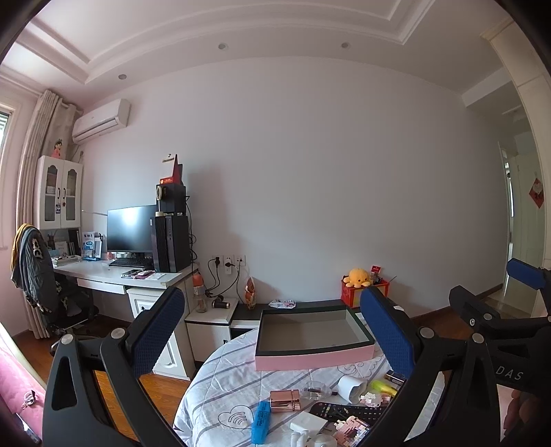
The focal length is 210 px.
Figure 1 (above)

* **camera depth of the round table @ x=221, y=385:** 1 ft
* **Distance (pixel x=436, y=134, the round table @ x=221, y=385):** 8 ft
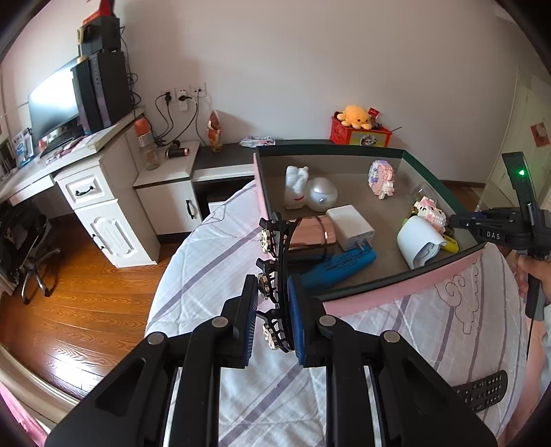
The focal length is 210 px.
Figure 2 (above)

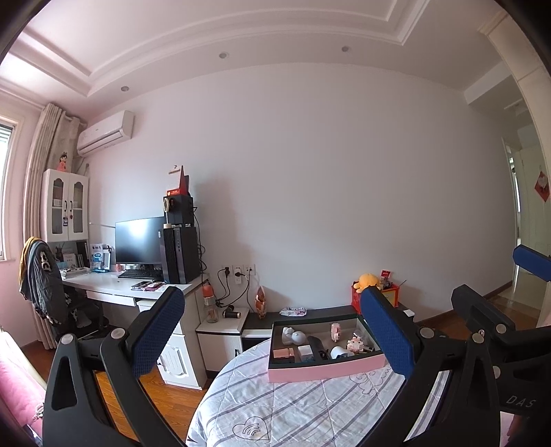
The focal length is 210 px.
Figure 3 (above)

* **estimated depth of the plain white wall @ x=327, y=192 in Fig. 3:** 5 ft
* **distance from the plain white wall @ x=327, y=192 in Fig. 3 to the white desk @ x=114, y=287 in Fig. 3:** 6 ft
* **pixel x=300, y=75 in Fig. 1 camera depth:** 5 ft
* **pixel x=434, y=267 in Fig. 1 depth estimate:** 5 ft
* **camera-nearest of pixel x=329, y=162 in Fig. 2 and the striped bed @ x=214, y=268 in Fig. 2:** The striped bed @ x=214, y=268 in Fig. 2
